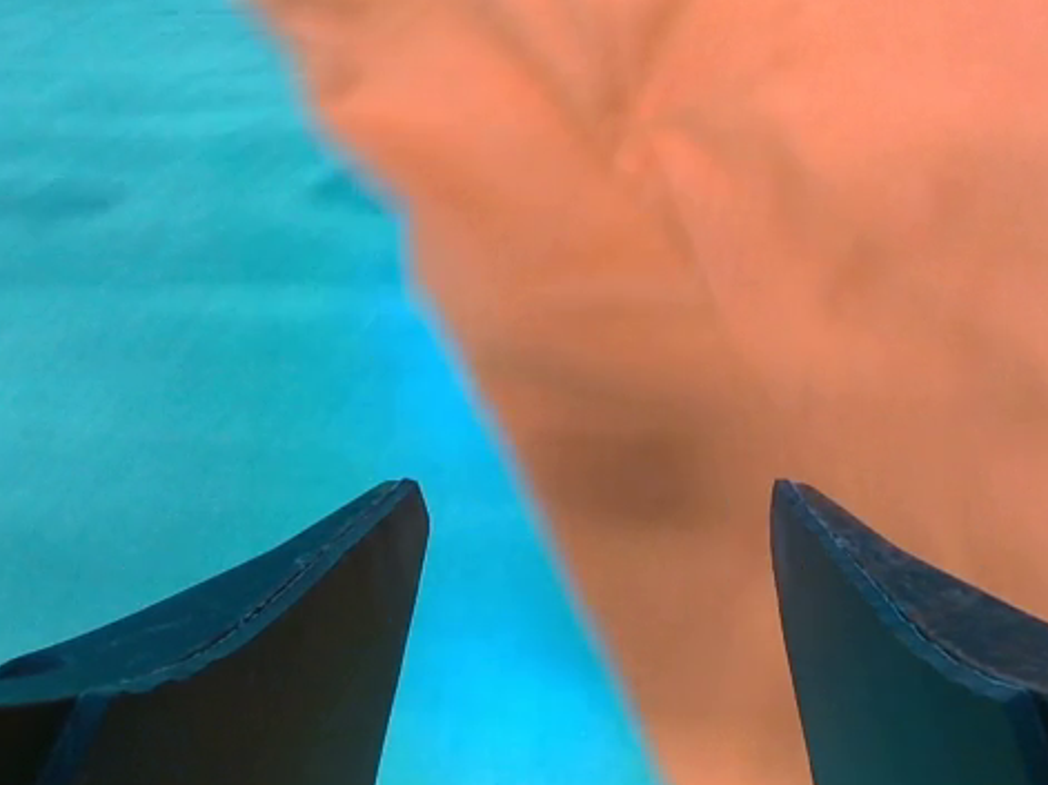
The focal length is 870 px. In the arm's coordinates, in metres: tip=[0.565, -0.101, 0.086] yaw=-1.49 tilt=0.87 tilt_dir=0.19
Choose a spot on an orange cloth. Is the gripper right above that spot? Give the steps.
Orange cloth: pixel (913, 194)
Where the gripper would land: (639, 465)
Error right in the picture ~ 0.062 m
Error up in the picture ~ 0.061 m
Picture right, in the arm's axes = (cos(yaw), sin(yaw)) = (cos(-1.49), sin(-1.49)) = (0.081, -0.997)
Picture up, in the arm's axes = (-sin(yaw), cos(yaw)) = (0.997, 0.081)
Move = error right * picture right + error up * picture up = 0.062 * (0.081, -0.997) + 0.061 * (0.997, 0.081) = (0.066, -0.057) m
New position = tip + move = (0.565, -0.101) + (0.066, -0.057) = (0.631, -0.158) m
Distance to move = sqrt(0.066**2 + (-0.057)**2) = 0.087 m
Lined up (within 0.02 m)? 0.087 >= 0.02, so no
